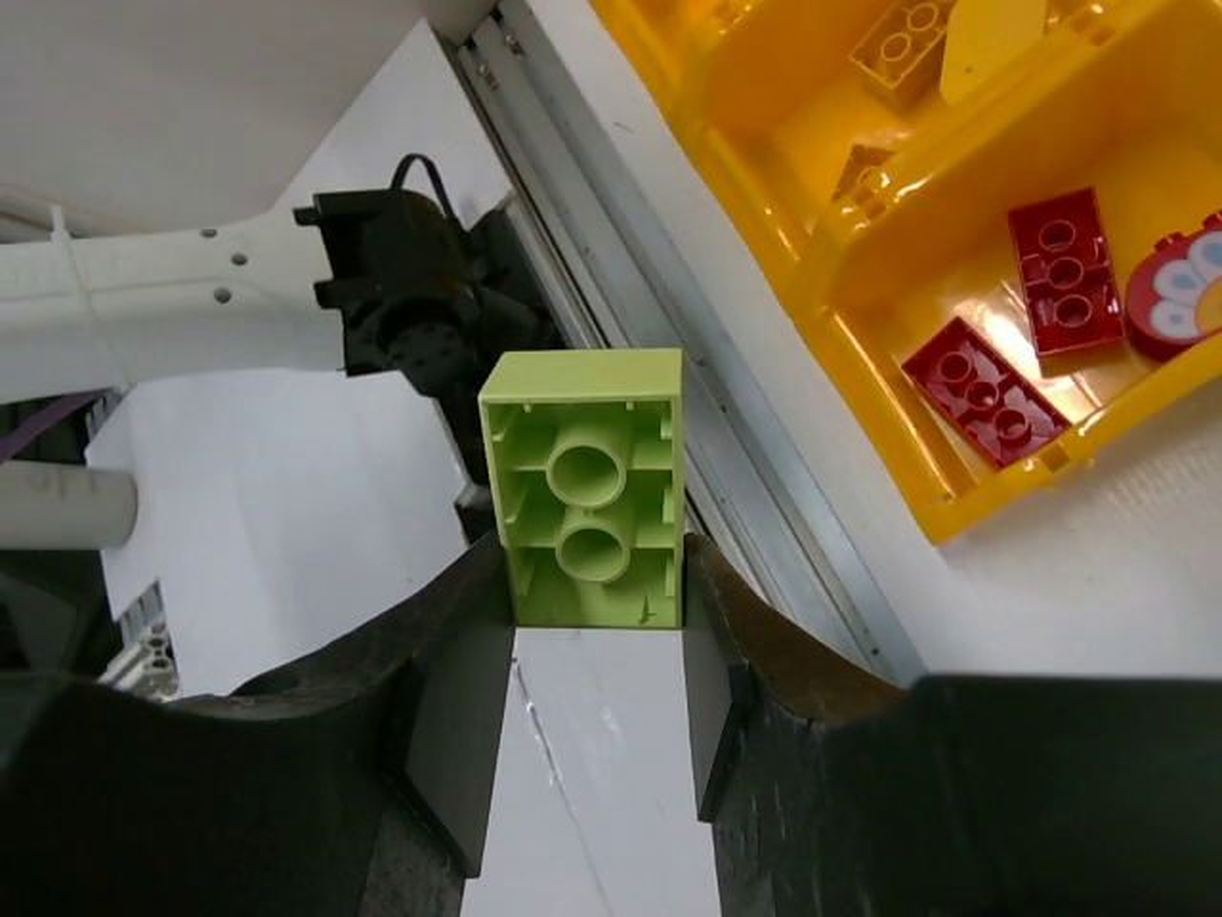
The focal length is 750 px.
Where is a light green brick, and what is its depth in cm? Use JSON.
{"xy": [583, 425], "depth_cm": 11.6}
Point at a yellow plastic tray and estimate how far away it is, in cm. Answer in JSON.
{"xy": [1104, 106], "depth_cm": 27.2}
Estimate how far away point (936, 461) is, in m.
0.29
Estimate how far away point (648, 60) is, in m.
0.40
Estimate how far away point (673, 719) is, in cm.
38.4
